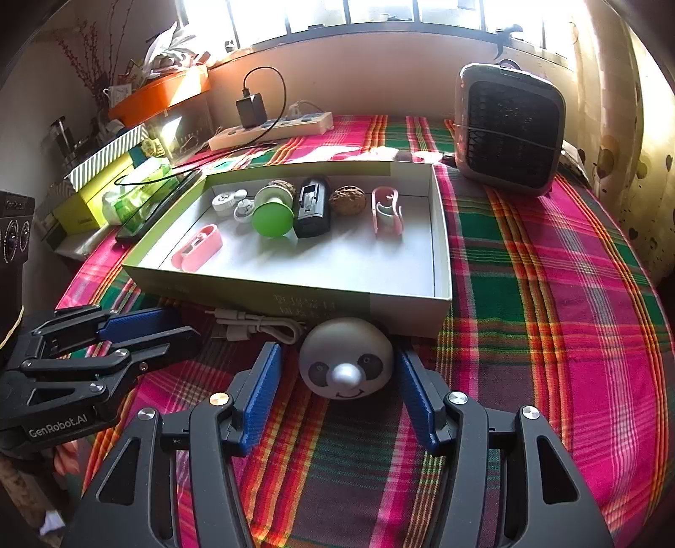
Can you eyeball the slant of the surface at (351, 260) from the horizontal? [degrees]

About 1 deg

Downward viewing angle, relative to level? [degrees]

About 47 deg

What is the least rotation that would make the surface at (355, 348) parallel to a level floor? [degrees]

About 32 deg

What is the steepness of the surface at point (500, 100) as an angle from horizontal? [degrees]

About 83 deg

